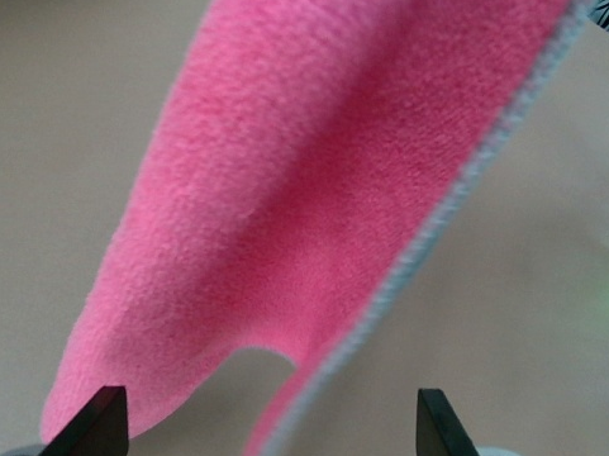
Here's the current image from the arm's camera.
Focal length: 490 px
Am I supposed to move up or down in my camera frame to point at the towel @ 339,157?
up
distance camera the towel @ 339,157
6.3 inches
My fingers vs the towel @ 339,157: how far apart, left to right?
right 0.8 inches
